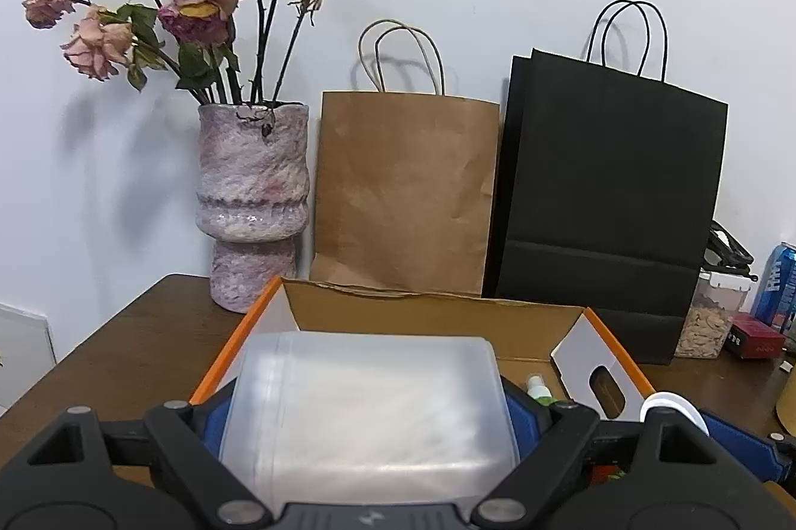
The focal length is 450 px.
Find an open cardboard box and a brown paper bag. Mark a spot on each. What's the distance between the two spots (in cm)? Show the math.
Open cardboard box: pixel (436, 313), depth ≈ 44.3 cm
Brown paper bag: pixel (406, 196), depth ≈ 48.0 cm
Difference in the image plane ≈ 12.6 cm
Depth difference = 48.0 - 44.3 = 3.7 cm
Distance = √(difference in the image plane² + depth difference²) = √(12.6² + 3.7²) = 13.1 cm
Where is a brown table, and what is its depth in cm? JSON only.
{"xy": [137, 340], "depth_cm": 42.3}
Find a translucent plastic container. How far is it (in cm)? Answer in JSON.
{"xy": [370, 411], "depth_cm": 10.3}
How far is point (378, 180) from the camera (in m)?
0.486
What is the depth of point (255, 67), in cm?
50.7
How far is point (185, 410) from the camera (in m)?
0.100
